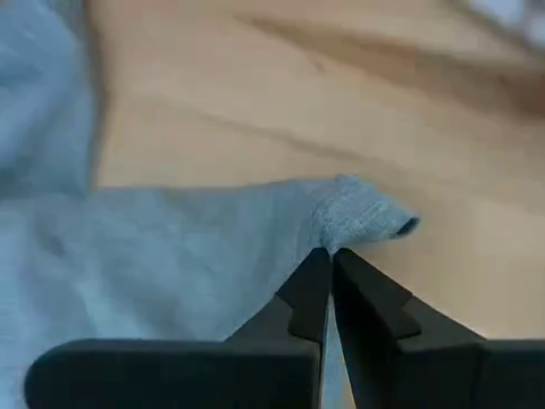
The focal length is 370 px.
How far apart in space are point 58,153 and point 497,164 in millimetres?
200

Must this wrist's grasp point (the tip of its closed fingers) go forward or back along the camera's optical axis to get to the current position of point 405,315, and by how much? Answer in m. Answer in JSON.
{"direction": "back", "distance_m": 0.043}

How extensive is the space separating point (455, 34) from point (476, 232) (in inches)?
2.91

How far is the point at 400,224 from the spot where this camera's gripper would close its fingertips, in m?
0.037

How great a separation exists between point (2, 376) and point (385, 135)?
0.211 meters

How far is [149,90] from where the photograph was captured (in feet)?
0.589

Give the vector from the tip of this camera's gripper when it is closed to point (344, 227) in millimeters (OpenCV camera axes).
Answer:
(6, -10, 25)

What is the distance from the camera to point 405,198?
0.445ft

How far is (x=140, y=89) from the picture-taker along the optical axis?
182 millimetres

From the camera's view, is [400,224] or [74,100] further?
[74,100]

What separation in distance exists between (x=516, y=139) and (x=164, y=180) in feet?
0.478

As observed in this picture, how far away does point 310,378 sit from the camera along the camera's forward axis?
0.034 metres

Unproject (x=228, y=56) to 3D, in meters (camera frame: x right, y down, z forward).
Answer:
(-0.019, -0.066, 0.166)

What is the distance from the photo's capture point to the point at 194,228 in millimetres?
166

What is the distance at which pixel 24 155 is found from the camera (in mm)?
197

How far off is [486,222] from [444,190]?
0.060 feet

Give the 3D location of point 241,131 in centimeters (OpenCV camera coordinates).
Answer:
(-1.3, -3.2, 16.2)

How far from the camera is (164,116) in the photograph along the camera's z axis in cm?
17.6

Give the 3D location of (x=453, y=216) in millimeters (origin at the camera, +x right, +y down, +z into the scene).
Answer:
(66, 4, 129)

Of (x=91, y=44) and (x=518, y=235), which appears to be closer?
(x=518, y=235)

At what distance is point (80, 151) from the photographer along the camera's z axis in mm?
191

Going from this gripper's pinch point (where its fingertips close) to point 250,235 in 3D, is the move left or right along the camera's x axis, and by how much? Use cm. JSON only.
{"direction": "left", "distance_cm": 2.9}

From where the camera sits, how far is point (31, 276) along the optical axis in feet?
0.623

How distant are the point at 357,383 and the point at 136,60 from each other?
17.2 centimetres

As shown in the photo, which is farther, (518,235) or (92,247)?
(92,247)
